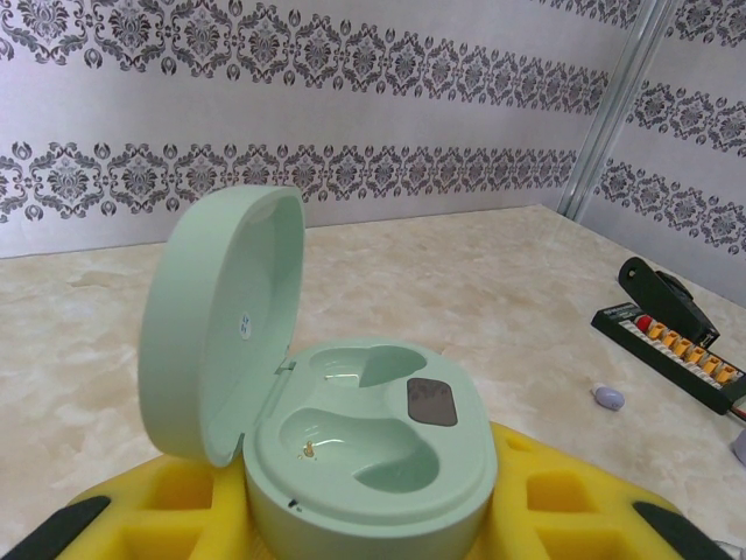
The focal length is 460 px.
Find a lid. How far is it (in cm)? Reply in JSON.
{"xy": [231, 350], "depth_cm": 7.8}
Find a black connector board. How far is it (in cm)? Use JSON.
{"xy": [614, 321], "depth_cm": 48.4}
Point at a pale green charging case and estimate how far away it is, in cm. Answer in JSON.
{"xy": [364, 436], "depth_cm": 7.6}
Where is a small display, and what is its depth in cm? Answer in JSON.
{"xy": [431, 403], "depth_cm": 8.2}
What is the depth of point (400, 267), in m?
0.537
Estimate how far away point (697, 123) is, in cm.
71.1
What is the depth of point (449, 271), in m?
0.554
